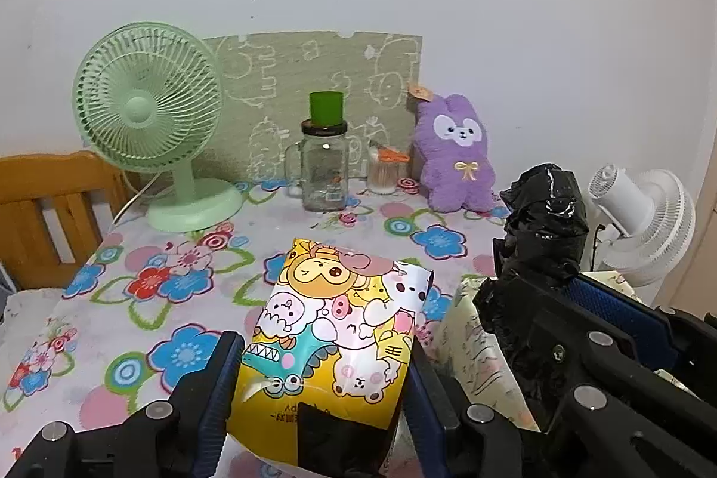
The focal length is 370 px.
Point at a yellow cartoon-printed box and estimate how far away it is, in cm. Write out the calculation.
Position in the image: (330, 341)
Edge pixels: (245, 336), (405, 379)
Apparent span = sqrt((405 - 245)**2 + (379 - 336)**2) = 166 px
Actual span ~ 4.9 cm
Depth = focal length * actual span / apparent span = 370 * 4.9 / 166 = 10.9 cm
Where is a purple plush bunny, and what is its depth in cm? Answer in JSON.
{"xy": [450, 134], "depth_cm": 57.2}
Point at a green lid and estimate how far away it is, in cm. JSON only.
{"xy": [324, 104], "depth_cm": 51.2}
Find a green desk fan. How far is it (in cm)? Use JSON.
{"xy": [148, 93], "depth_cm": 39.3}
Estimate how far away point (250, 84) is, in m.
0.613
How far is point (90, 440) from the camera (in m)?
0.064
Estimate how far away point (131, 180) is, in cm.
66.9
